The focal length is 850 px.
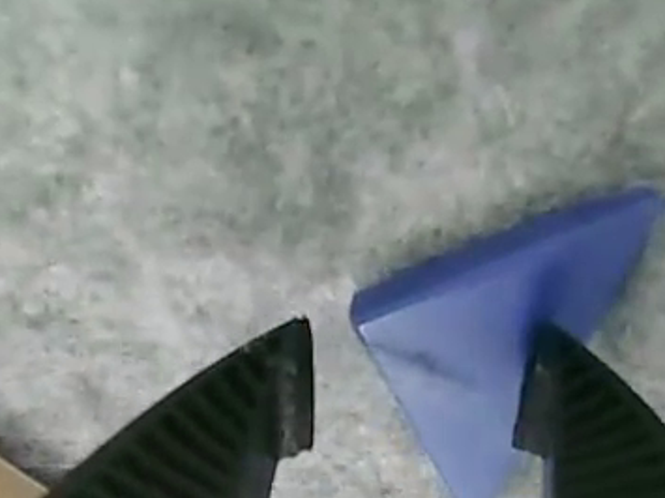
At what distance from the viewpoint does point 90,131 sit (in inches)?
4.48

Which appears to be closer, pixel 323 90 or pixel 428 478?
pixel 323 90

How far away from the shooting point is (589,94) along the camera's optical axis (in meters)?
0.11

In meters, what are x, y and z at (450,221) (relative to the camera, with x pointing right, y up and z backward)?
(0.016, 0.004, -0.117)

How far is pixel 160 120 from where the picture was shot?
4.41 inches

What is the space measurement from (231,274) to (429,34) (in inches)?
1.79

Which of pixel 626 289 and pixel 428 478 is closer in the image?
pixel 626 289

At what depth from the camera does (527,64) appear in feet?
0.34

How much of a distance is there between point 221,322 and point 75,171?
31 millimetres

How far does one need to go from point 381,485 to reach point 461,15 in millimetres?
81

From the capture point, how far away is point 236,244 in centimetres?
12.2

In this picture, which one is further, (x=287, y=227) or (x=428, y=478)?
(x=428, y=478)

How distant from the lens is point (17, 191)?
4.69 inches

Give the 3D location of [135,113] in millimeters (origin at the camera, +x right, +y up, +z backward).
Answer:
(-26, 18, -112)

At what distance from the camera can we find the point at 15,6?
0.345 feet

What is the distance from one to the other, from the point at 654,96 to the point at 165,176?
6.5 cm

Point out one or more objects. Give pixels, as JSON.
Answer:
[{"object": "dark blue triangle", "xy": [502, 315]}]

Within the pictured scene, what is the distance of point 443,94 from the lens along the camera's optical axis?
107 mm
